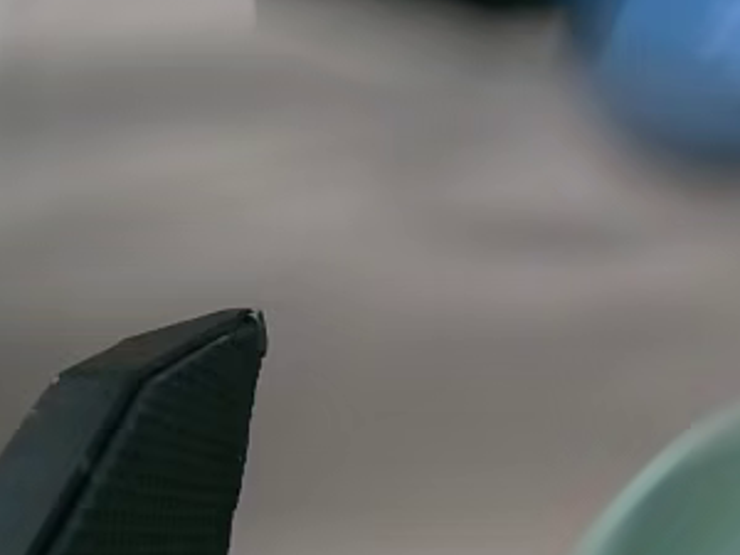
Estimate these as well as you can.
What depth would a depth sensor at the camera report for pixel [193, 371]? Answer in a sentence.
That's 0.086 m.

Would pixel [87, 484] be more than 0.034 m from the camera in this shot? Yes or no?
Yes.

Which is nearer to us in this shot, pixel [233, 479] or pixel [136, 529]? Answer in a sentence.
Pixel [136, 529] sits closer.

Distance of pixel [136, 529] relative to pixel [87, 484]? Tell me briefly.
About 0.007 m apart.

Let me check the distance from pixel [193, 371] to pixel [233, 479]. Tell me briefly.
About 0.014 m.

